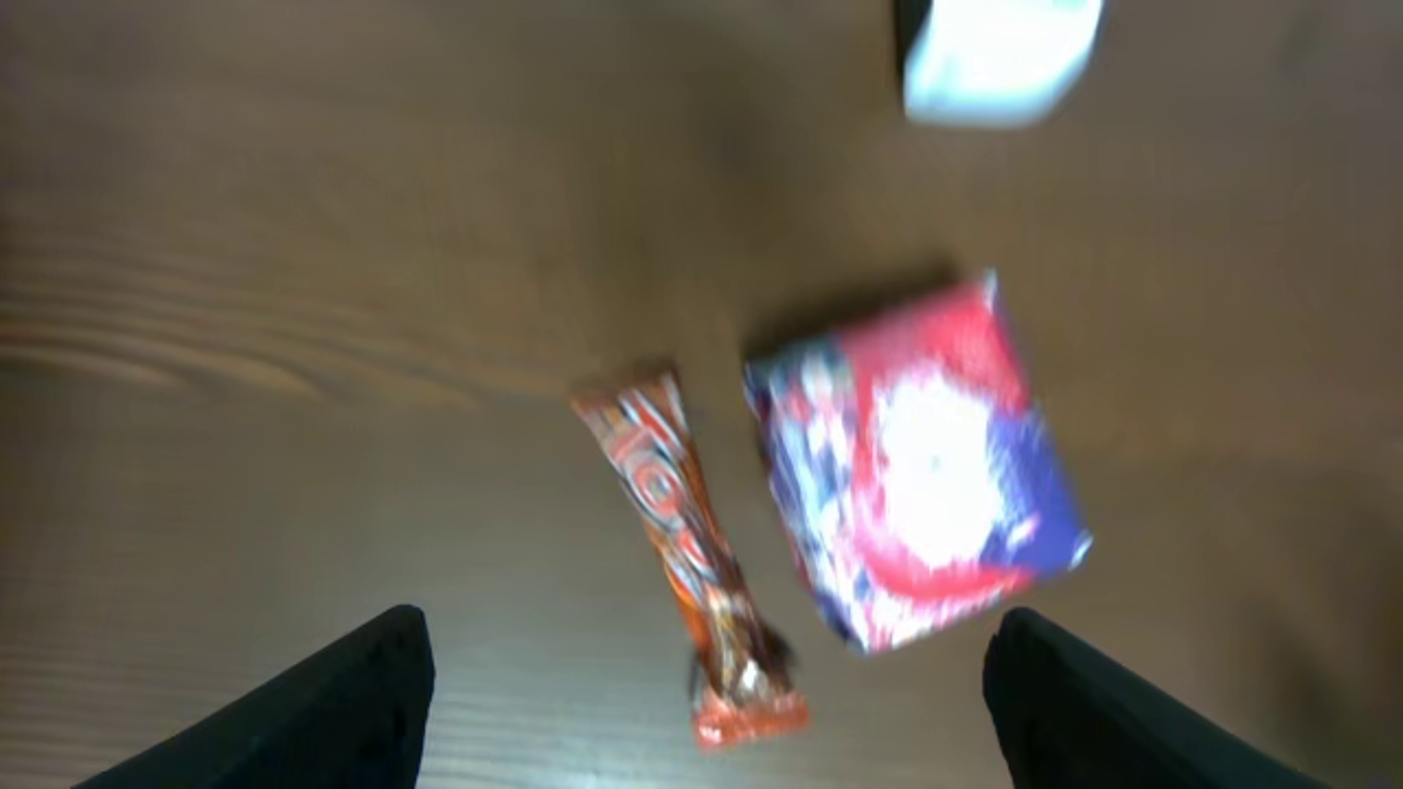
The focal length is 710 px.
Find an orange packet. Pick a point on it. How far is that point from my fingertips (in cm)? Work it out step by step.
Where the fingertips would meet: pixel (701, 648), depth ≈ 9.5 cm
Orange packet: pixel (748, 702), depth ≈ 31.0 cm
Forward = object depth − fingertip depth = 31.0 − 9.5 = 21.5 cm
Right of the fingertips ≈ 1.8 cm
Down from the fingertips ≈ 10.0 cm
Distance = √(forward² + right² + down²) = √(21.5² + 1.8² + 10.0²) = 23.8 cm
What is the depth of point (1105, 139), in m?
0.407
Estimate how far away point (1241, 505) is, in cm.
39.1
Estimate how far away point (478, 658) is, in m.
0.322
